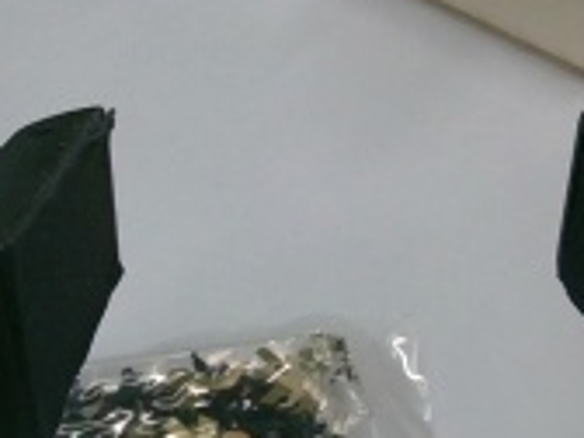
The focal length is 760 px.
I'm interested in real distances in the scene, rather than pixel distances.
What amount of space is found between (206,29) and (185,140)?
3.66 inches

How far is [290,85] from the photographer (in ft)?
1.261

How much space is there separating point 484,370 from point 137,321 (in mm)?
130

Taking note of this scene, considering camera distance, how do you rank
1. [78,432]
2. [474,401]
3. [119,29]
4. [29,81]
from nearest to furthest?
1. [78,432]
2. [474,401]
3. [29,81]
4. [119,29]

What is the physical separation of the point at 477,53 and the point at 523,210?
4.62 inches

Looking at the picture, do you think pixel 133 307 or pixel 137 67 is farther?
pixel 137 67

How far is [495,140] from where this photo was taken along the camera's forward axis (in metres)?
0.368

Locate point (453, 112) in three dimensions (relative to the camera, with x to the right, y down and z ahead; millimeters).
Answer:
(82, -54, 381)

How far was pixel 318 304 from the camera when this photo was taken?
29.5 centimetres

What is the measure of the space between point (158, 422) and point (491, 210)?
17.8 centimetres

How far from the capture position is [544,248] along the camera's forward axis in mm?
324

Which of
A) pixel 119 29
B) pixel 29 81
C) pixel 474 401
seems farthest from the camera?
pixel 119 29

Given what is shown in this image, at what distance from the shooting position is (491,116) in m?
0.382

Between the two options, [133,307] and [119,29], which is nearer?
[133,307]

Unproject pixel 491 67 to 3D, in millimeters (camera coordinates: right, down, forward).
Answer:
(109, -83, 409)

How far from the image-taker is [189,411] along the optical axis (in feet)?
0.785

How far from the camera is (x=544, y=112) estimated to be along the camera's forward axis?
0.386 metres

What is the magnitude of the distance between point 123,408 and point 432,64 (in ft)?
0.837

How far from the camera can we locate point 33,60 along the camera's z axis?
0.383 meters

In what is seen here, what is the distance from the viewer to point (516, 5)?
404 mm

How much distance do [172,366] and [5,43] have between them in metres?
0.224

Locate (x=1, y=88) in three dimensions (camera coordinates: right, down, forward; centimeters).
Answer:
(-14.1, -6.4, 36.6)
